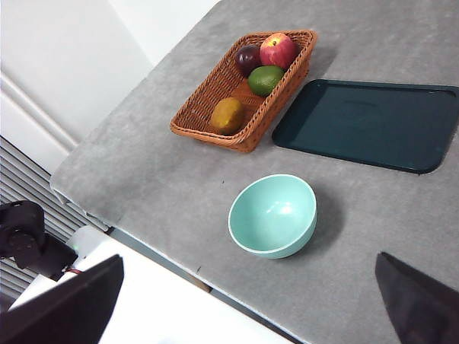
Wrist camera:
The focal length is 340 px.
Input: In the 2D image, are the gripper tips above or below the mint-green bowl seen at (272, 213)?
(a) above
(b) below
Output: b
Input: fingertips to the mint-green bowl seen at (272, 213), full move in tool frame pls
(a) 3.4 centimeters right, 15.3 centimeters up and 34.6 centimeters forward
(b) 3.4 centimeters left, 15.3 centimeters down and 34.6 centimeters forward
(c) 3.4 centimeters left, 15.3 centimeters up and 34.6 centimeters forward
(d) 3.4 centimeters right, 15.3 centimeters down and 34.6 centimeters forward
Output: d
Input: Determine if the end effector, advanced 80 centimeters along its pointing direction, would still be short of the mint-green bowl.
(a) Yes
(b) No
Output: b
